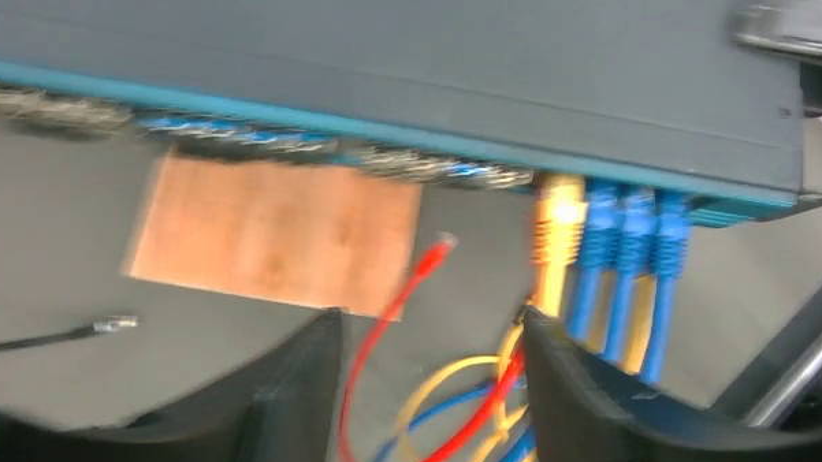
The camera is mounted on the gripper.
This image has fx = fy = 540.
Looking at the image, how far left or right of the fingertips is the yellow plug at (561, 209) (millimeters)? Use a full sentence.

The off-center distance of the yellow plug at (561, 209) from the gripper centerline is 46 mm to the right.

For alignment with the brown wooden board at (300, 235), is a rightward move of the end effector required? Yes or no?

No.

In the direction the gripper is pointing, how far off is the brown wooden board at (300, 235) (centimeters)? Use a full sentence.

Measured along the approach axis, the fingertips are short of the brown wooden board at (300, 235) by 22.1 cm.

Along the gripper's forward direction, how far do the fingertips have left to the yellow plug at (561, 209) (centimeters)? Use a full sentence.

Along where the gripper points, the separation between its tips and the yellow plug at (561, 209) is 5.1 cm.

